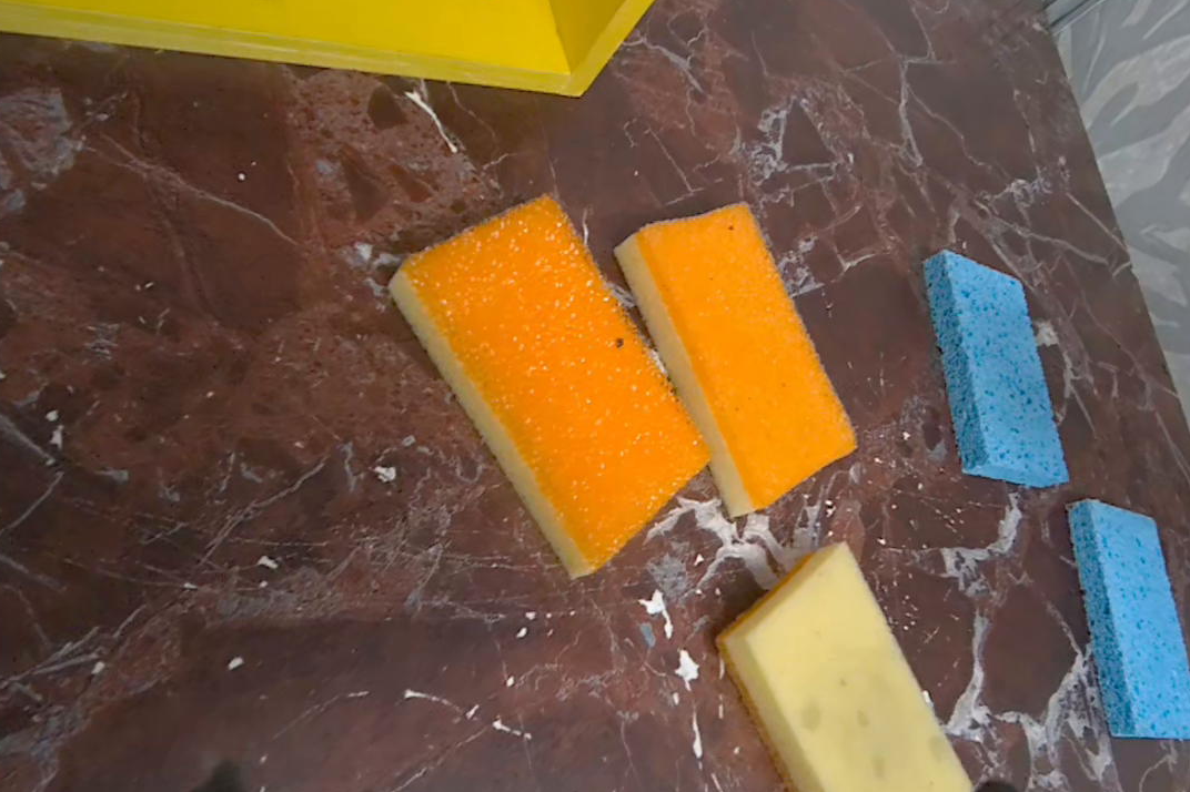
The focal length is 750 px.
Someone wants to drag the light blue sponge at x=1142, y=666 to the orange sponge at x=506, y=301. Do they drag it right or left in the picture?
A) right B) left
B) left
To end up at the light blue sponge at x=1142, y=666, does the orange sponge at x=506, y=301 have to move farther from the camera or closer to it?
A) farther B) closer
A) farther
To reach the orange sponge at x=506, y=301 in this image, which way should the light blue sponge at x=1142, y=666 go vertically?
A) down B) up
B) up
